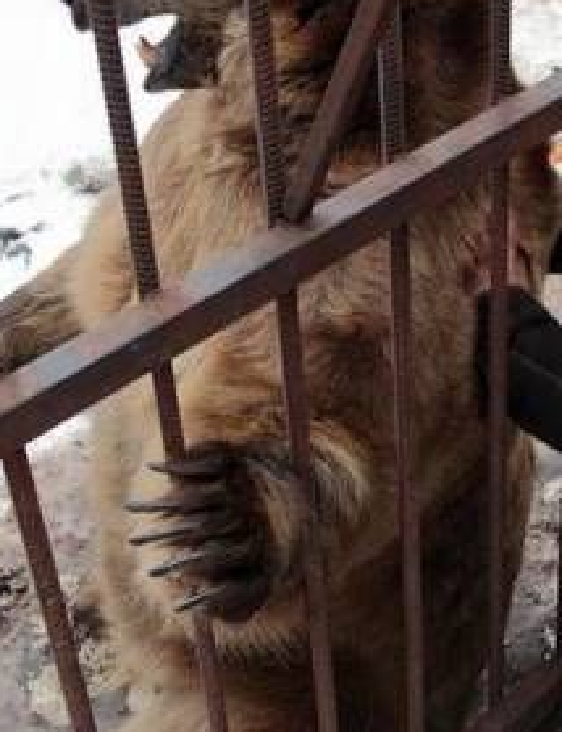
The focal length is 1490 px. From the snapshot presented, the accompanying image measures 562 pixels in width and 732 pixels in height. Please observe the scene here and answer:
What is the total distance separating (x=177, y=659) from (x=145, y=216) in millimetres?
1331

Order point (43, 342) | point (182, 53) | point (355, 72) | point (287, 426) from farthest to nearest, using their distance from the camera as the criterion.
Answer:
1. point (43, 342)
2. point (182, 53)
3. point (287, 426)
4. point (355, 72)

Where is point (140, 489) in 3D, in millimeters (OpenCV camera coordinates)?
(-240, 212, 2613)

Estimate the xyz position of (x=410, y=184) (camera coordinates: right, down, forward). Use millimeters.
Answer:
(182, -254, 2079)

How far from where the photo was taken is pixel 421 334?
2483mm

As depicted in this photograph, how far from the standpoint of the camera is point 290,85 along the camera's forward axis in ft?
8.45

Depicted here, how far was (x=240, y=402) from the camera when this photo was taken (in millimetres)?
2412

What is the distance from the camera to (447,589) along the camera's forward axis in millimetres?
2885

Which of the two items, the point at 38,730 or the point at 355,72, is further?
the point at 38,730

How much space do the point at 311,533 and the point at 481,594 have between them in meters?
0.82

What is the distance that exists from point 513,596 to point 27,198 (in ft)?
8.70

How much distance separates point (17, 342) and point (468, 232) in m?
1.24

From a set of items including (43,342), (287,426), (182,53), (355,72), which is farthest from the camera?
(43,342)

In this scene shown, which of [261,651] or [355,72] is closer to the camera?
[355,72]

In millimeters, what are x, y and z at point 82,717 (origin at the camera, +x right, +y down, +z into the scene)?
(-266, 476, 2077)

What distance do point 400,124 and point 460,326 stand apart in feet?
1.72

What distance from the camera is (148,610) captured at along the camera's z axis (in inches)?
115

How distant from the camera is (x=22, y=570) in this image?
3774 mm

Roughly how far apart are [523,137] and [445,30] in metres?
0.37

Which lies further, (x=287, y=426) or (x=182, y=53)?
(x=182, y=53)

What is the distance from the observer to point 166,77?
2745 mm

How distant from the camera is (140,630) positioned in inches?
117

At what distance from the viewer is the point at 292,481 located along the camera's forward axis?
87.8 inches
